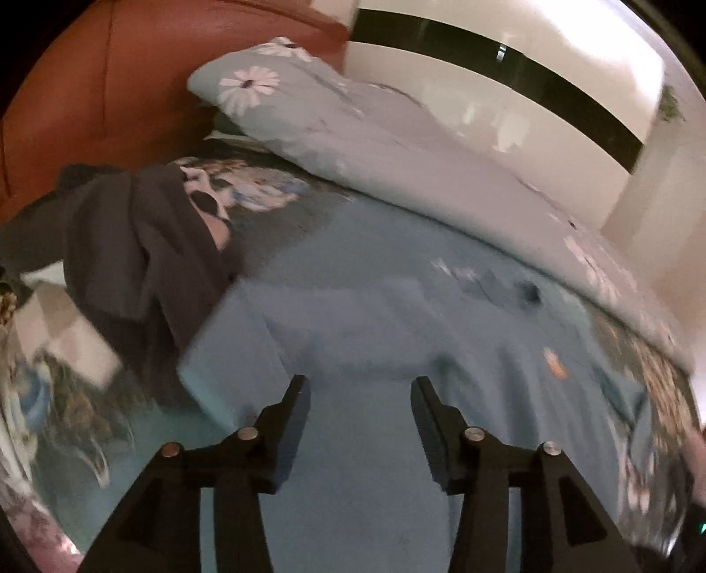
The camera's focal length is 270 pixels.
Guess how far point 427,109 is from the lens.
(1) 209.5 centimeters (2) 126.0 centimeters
2
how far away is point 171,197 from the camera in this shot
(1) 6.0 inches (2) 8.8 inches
2
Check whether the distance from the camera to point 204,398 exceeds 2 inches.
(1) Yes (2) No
1
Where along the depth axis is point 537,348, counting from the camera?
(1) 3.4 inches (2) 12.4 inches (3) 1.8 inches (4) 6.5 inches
2
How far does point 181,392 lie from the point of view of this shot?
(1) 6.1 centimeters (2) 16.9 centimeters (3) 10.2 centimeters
2
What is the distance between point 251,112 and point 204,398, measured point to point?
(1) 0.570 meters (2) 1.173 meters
1
